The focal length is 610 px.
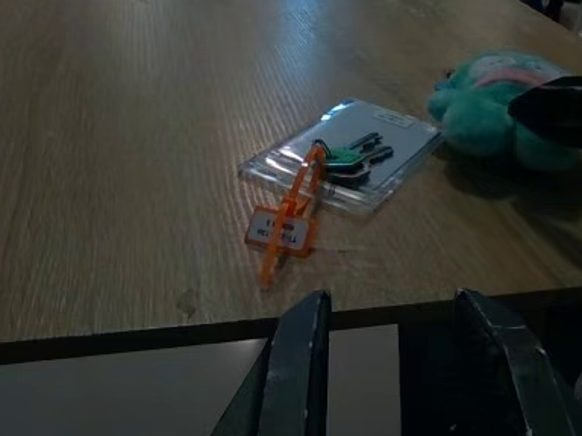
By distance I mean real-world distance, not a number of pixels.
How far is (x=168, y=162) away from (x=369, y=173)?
0.093m

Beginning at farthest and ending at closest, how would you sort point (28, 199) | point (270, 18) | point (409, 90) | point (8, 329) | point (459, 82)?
point (270, 18), point (409, 90), point (459, 82), point (28, 199), point (8, 329)

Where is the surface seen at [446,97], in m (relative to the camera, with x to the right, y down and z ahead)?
(0.081, -0.063, 0.310)

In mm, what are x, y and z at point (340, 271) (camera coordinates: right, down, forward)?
(19, 21, 229)

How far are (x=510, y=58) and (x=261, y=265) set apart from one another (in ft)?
0.601

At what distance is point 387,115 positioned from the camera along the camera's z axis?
340mm

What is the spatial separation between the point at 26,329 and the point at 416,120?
9.00 inches

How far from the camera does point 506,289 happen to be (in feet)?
0.745

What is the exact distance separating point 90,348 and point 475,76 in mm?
224

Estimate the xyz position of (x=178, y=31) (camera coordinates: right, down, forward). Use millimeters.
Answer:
(-76, -128, 424)

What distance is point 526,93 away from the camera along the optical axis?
10.52 inches

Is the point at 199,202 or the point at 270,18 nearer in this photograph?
the point at 199,202

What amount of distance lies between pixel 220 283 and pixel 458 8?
1.465 ft

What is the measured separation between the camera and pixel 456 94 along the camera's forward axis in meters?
0.303

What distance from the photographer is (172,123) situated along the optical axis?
0.312 meters

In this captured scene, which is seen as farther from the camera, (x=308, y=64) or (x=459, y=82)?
(x=308, y=64)

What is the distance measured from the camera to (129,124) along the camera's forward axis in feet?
1.011

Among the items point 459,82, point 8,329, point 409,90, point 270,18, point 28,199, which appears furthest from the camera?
point 270,18

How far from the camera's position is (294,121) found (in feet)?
1.067

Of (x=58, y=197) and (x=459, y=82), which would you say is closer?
(x=58, y=197)

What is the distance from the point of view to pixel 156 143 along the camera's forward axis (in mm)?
295

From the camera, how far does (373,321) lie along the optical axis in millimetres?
218

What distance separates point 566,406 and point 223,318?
144mm
